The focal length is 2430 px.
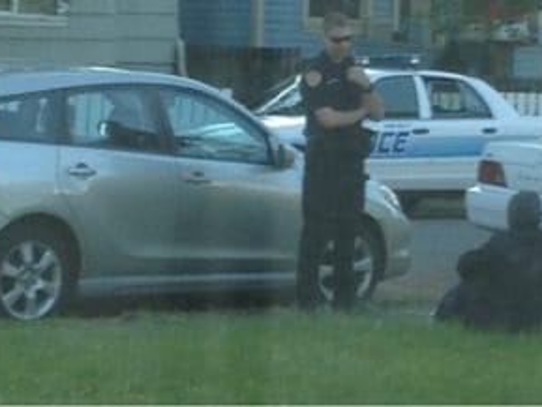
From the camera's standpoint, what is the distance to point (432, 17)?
107 ft

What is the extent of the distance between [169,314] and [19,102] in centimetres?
145

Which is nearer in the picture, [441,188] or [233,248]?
[233,248]

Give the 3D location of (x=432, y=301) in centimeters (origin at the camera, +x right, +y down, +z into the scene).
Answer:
(96, 58, 1445)

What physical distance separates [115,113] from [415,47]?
20713 millimetres

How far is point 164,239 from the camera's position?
1334 cm

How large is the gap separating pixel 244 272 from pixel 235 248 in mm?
171

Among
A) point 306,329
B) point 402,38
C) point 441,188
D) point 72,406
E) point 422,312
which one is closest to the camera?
point 72,406

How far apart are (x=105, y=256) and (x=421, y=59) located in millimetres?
20281

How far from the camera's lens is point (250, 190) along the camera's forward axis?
1368 centimetres

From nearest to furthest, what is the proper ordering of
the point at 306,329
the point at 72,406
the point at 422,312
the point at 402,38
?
the point at 72,406 → the point at 306,329 → the point at 422,312 → the point at 402,38

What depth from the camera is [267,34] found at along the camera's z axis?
32.0 m

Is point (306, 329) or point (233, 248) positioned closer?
point (306, 329)

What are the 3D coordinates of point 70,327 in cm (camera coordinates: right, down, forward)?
(-97, 60, 1179)

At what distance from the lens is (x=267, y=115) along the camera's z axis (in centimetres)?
2023

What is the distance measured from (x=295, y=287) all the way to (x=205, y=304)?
569 millimetres

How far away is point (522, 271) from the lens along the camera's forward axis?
1104 centimetres

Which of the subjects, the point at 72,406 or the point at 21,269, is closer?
the point at 72,406

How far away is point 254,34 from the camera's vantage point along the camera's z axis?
1253 inches

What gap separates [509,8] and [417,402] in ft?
77.3

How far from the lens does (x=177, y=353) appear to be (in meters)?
10.2

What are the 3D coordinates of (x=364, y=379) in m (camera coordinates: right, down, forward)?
(0.36, 0.69, 9.42)

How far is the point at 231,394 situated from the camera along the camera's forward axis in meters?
9.11
